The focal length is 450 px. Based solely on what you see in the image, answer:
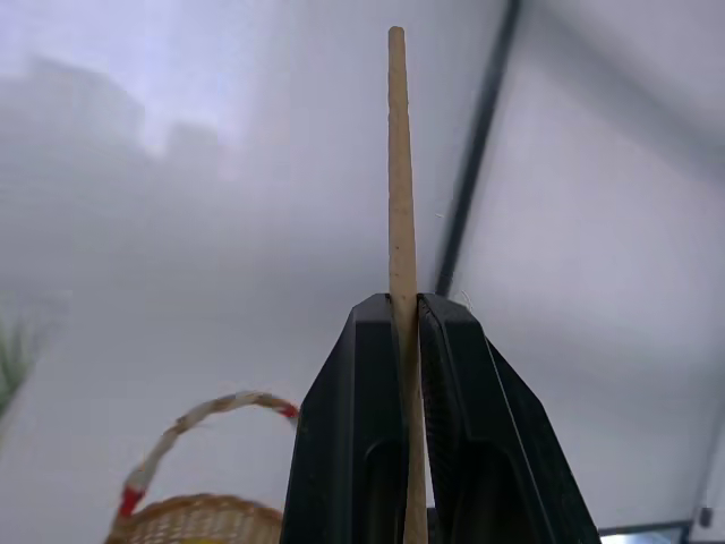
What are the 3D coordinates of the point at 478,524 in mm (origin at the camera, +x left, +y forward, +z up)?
(-16, 64, -36)

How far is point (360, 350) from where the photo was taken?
0.233 feet

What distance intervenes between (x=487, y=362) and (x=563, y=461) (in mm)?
17

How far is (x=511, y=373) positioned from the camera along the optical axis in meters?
0.073

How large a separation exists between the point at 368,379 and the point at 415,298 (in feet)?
0.105

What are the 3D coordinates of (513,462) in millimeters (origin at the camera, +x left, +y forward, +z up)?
(-20, 59, -25)

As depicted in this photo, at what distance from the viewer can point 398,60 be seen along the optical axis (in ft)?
0.402

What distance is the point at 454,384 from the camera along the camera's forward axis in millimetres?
68

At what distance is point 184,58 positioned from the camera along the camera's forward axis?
1.505 ft

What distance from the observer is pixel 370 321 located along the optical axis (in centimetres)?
7.8

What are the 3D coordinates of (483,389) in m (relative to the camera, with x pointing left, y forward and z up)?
(-0.018, 0.067, -0.017)

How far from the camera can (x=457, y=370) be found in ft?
0.229

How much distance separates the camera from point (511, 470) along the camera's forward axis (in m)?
0.059

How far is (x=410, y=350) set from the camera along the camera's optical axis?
89 mm
